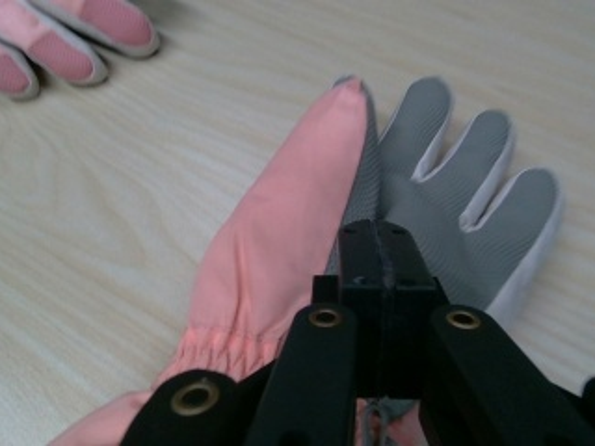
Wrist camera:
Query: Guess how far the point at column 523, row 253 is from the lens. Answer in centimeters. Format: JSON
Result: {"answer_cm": 14.6}
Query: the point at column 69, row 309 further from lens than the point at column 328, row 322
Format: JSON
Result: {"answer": true}
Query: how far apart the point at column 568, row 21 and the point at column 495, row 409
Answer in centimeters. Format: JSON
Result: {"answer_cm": 29.8}
